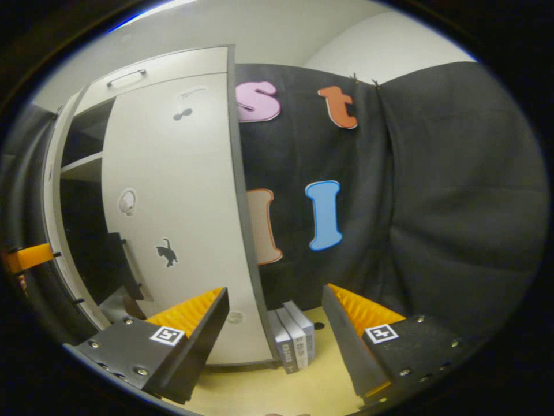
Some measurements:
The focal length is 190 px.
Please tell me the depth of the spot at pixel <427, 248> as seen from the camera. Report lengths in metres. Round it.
0.58 m
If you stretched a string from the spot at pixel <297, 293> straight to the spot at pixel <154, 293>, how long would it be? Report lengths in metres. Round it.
0.65 m
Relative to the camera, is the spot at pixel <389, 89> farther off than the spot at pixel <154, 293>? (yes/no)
yes
